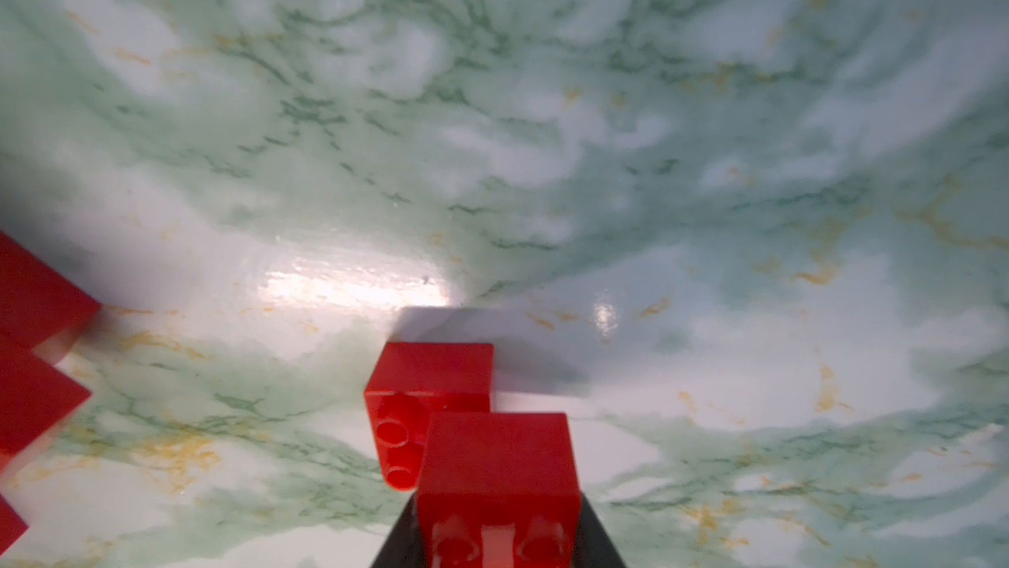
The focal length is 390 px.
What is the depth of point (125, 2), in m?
0.08
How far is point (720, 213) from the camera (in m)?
0.09
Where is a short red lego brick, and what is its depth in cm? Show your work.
Pixel: (500, 484)
Endpoints: (416, 507), (579, 508)
Size in the image = sqrt((579 - 416)^2 + (508 - 507)^2) = 163 px
True size ≈ 3.0 cm
Distance = focal length * true size / size in the image = 390 * 3.0 / 163 = 7.2 cm
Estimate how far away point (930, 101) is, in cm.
7.7
